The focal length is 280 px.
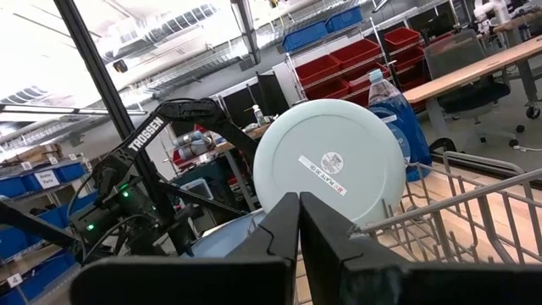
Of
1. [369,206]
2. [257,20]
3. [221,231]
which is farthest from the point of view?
[257,20]

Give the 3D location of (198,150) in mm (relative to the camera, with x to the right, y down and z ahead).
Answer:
(-778, -41, 3057)

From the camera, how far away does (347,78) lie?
11.662 feet

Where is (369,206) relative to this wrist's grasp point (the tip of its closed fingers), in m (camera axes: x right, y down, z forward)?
(0.128, 0.053, 0.267)

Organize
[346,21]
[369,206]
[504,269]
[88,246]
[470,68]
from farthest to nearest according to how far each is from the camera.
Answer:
[346,21], [470,68], [88,246], [369,206], [504,269]

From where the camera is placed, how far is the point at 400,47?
3.51 m

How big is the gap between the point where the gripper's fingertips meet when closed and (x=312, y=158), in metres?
0.29

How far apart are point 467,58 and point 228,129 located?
9.029ft

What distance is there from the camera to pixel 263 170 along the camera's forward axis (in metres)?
0.40

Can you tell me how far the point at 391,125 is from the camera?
2.135 ft

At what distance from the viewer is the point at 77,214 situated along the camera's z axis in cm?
54.0

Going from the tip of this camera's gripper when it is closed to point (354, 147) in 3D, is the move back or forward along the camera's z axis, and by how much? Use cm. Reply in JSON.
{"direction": "forward", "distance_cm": 28.5}

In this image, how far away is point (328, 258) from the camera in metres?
0.07

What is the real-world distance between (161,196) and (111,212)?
0.26 m

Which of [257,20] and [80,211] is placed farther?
[257,20]

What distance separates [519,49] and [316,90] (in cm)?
199.2

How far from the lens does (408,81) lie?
11.634 feet

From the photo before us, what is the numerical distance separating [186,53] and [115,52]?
42.00 inches

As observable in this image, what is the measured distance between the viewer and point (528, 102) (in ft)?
8.29

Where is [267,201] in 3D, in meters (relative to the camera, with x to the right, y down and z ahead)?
(-0.002, 0.067, 0.392)

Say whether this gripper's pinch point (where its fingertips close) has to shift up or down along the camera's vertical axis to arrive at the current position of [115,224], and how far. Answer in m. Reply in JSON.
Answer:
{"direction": "down", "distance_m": 0.125}

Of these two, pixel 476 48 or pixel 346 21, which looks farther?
pixel 346 21

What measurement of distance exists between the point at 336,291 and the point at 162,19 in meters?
4.00

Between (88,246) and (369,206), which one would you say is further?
(88,246)

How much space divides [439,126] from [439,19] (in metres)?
2.08

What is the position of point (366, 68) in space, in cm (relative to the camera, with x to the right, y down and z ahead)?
(125.4, -110.3, 351.9)

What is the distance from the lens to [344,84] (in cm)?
351.1
